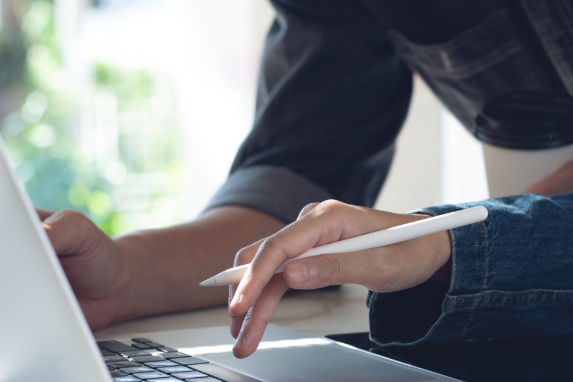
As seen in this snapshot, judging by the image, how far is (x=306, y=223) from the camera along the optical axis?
0.80 metres

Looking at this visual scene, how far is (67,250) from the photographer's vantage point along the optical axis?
1048 millimetres

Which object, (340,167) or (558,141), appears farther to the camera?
(340,167)

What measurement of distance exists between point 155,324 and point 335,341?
22 cm

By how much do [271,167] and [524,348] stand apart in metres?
0.55

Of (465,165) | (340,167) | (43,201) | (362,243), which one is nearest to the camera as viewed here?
(362,243)

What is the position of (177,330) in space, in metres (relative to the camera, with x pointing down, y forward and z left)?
(0.13, 1.01, 0.10)

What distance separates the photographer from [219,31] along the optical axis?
3.37m

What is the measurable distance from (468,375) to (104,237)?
43 centimetres

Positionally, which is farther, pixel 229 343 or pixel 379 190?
pixel 379 190

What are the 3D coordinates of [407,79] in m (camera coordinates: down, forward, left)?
(-0.16, 1.54, -0.17)

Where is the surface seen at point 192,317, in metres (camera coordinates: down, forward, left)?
(0.13, 1.14, 0.10)

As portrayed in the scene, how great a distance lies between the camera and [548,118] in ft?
3.56

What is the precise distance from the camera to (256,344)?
79cm

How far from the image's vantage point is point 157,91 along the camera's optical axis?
5.66m

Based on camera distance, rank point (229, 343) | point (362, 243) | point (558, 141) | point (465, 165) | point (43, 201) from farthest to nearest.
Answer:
1. point (43, 201)
2. point (465, 165)
3. point (558, 141)
4. point (229, 343)
5. point (362, 243)

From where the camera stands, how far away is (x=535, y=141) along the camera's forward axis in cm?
109

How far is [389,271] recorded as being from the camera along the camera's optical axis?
85cm

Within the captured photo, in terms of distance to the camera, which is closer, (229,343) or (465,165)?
(229,343)

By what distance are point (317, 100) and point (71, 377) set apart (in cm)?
86

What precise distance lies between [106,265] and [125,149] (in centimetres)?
454

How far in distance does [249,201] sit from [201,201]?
2.15 metres

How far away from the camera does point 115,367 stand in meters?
0.81
